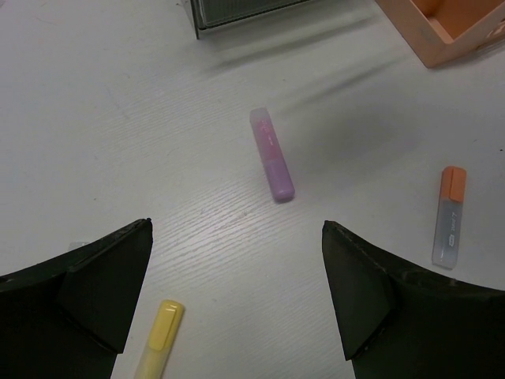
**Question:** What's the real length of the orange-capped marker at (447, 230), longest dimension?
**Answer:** Approximately 11.5 cm.

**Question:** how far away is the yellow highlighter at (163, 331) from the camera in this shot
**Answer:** Approximately 29.5 cm.

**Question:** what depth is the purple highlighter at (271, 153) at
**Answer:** Approximately 35.6 cm.

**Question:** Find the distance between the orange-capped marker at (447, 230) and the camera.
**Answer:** Approximately 33.4 cm.

